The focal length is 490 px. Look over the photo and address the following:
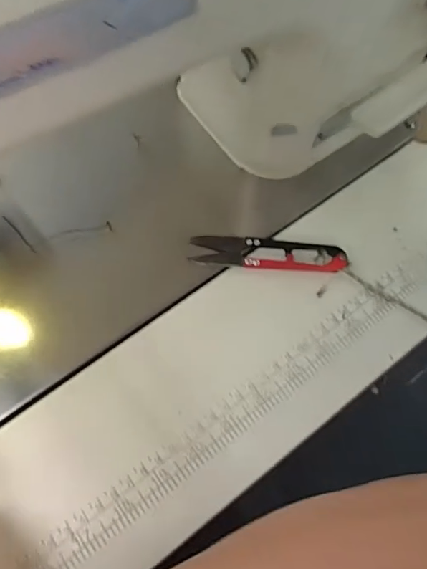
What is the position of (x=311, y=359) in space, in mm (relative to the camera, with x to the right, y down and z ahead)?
(63, 48, 319)

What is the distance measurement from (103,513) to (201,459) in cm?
6.2

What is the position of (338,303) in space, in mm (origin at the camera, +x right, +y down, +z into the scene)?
(85, 13, 334)

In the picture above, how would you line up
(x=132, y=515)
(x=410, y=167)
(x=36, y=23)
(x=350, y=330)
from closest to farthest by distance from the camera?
(x=36, y=23) → (x=132, y=515) → (x=350, y=330) → (x=410, y=167)

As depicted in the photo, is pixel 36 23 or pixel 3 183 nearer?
pixel 36 23

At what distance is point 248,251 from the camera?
0.34 metres

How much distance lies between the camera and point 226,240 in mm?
339

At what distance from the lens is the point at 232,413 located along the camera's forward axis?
0.30m

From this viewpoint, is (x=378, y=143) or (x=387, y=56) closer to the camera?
(x=387, y=56)

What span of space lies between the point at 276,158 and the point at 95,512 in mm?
257

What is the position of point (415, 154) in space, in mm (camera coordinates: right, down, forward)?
(158, -102, 381)

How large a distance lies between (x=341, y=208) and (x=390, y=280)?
62 millimetres

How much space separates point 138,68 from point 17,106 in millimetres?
50

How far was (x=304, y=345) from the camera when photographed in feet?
1.05

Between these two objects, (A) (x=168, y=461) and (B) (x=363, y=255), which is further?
(B) (x=363, y=255)

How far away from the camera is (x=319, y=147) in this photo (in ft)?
1.19

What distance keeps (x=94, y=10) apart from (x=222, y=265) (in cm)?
20.3

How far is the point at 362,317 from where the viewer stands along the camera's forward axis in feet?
1.09

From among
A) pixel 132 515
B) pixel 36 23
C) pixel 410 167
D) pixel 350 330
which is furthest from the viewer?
pixel 410 167

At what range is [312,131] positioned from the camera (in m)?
0.34

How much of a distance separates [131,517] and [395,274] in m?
0.23

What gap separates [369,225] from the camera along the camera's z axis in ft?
1.16

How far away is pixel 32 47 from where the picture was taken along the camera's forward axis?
151 millimetres
